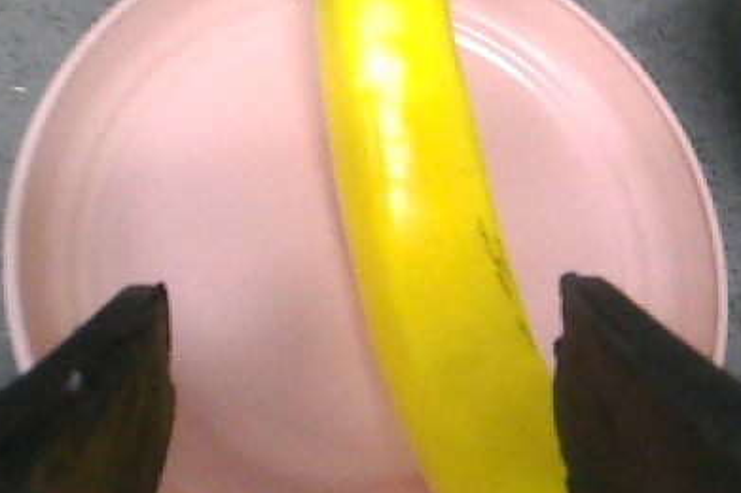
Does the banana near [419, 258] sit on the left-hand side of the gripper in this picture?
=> no
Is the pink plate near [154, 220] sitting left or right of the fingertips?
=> I'd say left.
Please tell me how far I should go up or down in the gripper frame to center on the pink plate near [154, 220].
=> It's 4 cm down.
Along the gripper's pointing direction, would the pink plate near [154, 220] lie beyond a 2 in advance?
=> yes
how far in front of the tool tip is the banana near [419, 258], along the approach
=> Something like 9 cm.
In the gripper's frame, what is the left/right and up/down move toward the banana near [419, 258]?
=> The gripper should go 1 cm right and 3 cm down.
